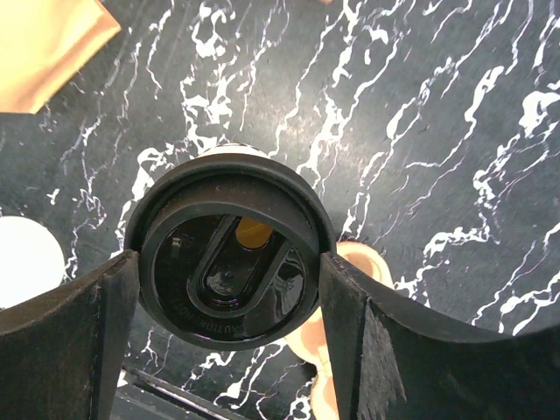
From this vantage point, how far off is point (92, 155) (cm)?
34
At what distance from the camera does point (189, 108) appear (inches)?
13
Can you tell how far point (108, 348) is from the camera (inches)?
4
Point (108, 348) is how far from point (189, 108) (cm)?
26
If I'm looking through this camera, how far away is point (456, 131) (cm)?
37
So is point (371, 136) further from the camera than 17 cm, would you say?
Yes
